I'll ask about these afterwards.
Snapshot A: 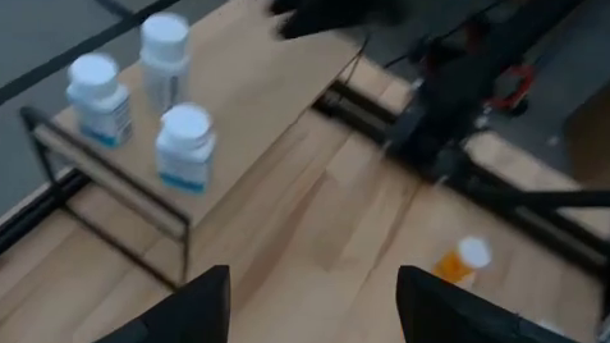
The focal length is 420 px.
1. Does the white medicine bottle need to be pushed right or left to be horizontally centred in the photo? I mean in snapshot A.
right
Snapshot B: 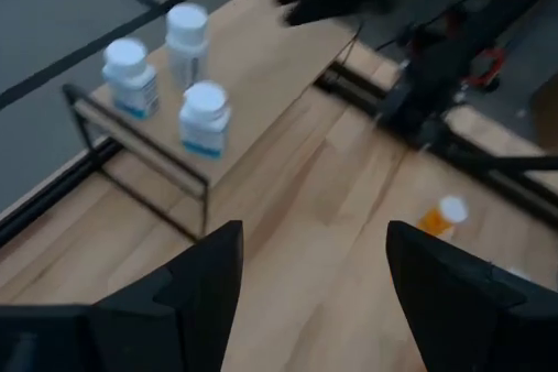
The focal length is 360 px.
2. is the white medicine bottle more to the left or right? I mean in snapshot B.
left
